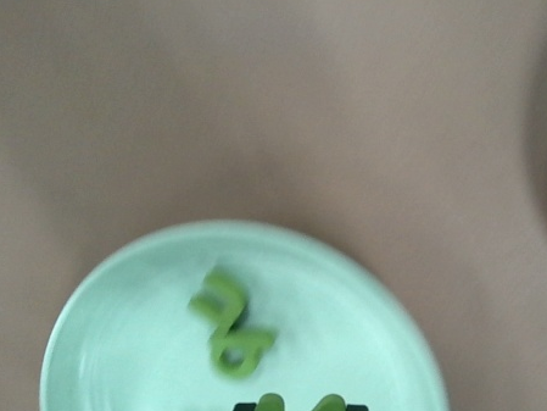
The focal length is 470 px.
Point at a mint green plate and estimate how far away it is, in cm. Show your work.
Pixel: (127, 371)
Edge pixels: (45, 352), (429, 351)
Span in the image = sqrt((429 - 45)^2 + (352 - 351)^2) = 384 px
Actual span ≈ 18.4 cm
Depth = focal length * actual span / span in the image = 470 * 18.4 / 384 = 22.5 cm
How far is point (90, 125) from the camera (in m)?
0.228
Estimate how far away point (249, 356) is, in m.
0.228
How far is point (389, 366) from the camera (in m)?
0.226
